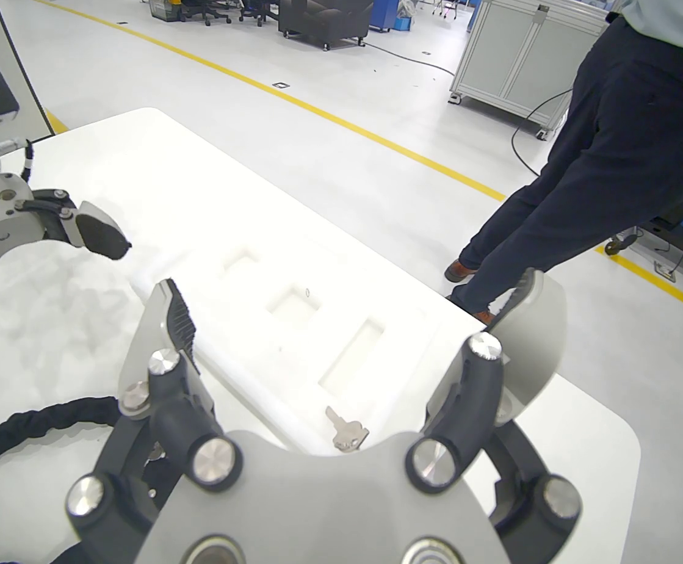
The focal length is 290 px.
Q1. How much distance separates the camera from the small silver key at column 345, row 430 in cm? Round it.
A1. Around 23cm.

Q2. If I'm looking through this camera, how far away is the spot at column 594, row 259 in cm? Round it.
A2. Around 149cm.

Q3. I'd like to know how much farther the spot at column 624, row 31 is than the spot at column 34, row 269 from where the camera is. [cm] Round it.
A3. Something like 11cm.

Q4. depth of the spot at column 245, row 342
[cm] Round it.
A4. That's 29cm.

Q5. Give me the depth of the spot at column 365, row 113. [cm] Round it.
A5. 214cm, roughly.

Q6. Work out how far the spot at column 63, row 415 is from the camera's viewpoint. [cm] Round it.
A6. About 24cm from the camera.

